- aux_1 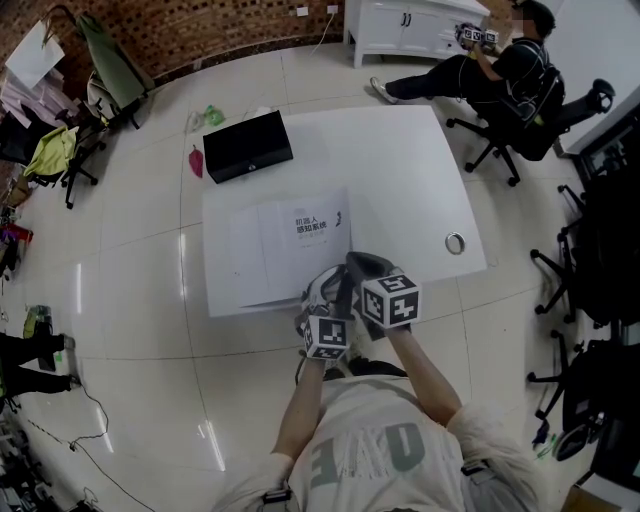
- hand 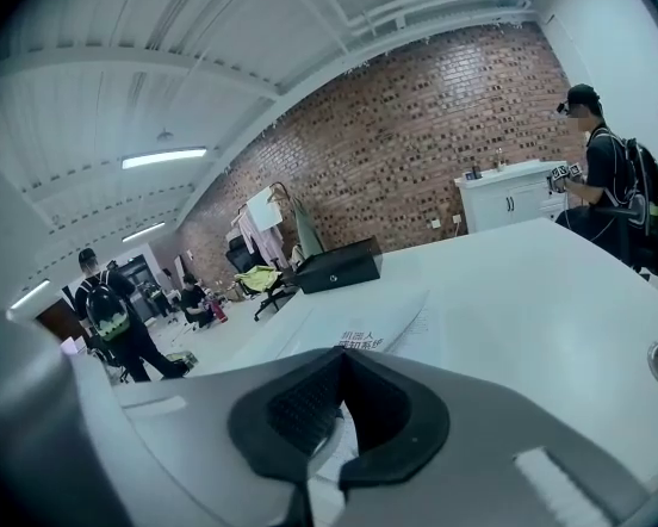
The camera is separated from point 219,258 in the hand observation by 14 feet.
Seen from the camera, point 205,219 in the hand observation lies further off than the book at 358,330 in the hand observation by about 11 feet.
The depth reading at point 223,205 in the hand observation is 11 feet.
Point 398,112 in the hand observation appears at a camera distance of 5 feet.
